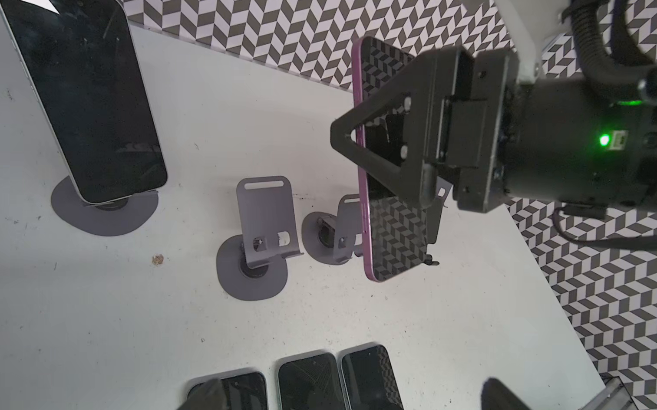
- Between pixel [644, 105] and pixel [605, 282], what's the distance, in centimeters? Just the number.
= 71.6
- Give an estimate of the distance between pixel [202, 397] and pixel [262, 304]. (Unit: centimeters) Just the number.
= 26.3
- From the camera, how far is pixel [202, 397], in centimeters? Just the number.
= 7.9
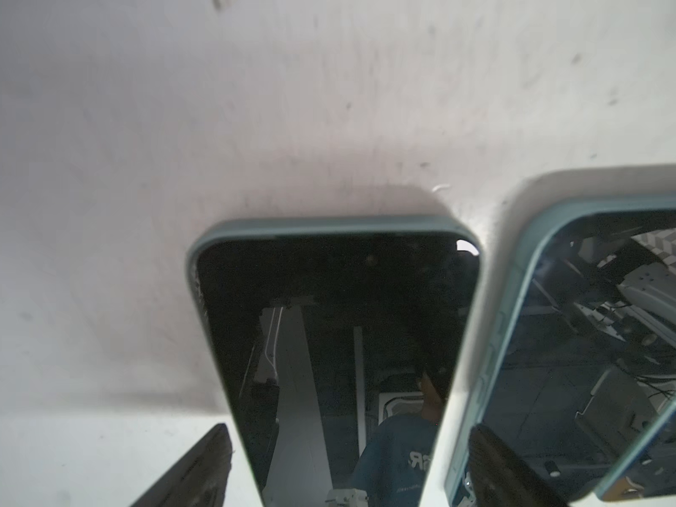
- Between pixel [97, 460] and pixel [447, 378], what's the distance, in centimeters? Just the number.
= 13.7
- Give an estimate of the distance between pixel [58, 193] and pixel [113, 374]. (Unit: centimeters) Just the number.
= 5.5
- From the camera, how far is pixel [97, 460], in centimeters? Just the number.
= 10.6
